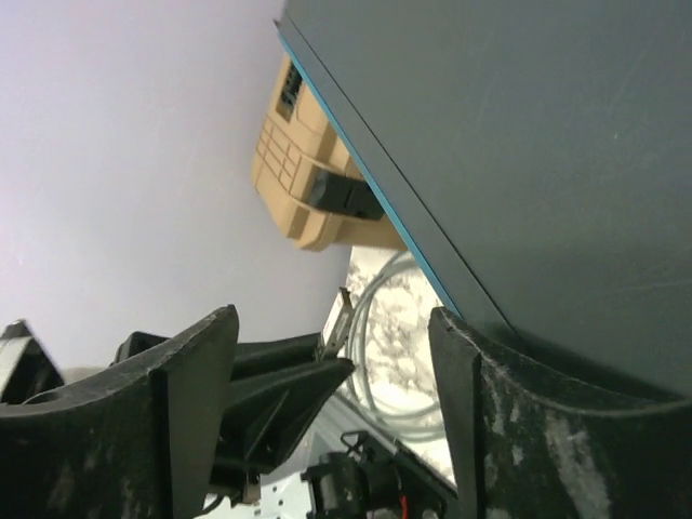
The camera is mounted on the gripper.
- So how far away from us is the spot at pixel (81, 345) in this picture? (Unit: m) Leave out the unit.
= 0.650
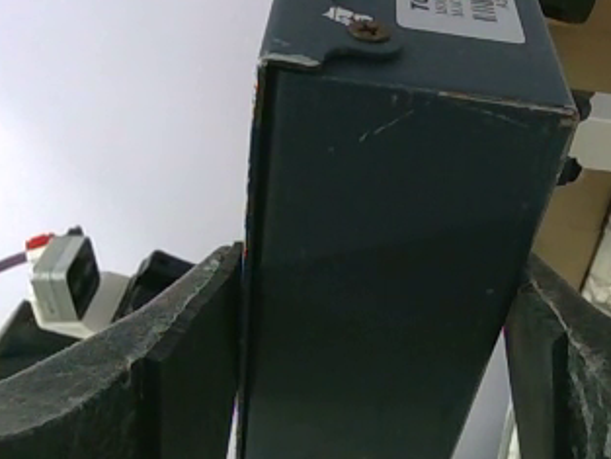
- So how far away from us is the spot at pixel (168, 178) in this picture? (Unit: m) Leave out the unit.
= 1.006
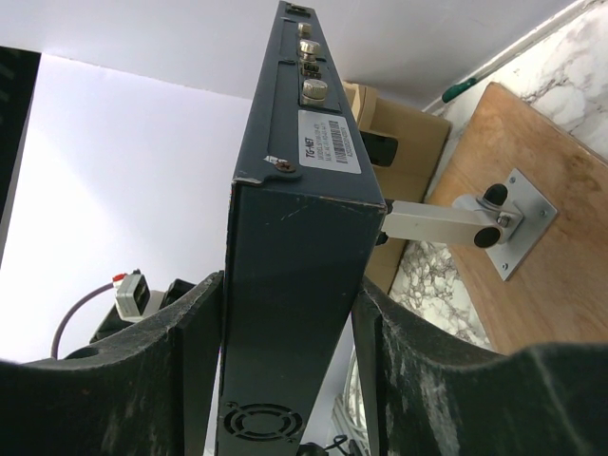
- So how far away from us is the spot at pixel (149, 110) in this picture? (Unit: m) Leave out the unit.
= 0.948
